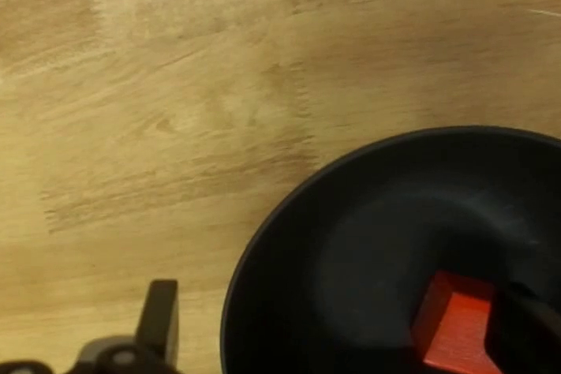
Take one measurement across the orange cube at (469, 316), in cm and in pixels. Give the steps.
Physical span ~ 4.2 cm
Opposite edges: (454, 373), (479, 281)
Apparent span = sqrt((479 - 454)**2 + (373 - 281)**2) = 95 px
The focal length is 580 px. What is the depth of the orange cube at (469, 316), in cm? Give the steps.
Distance = focal length * physical span / apparent span = 580 * 4.2 / 95 = 25.6 cm
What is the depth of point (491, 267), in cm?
26.5
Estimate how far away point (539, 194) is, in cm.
23.4
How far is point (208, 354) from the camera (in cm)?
30.4
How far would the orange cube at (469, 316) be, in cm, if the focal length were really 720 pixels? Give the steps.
Distance = focal length * physical span / apparent span = 720 * 4.2 / 95 = 31.8 cm
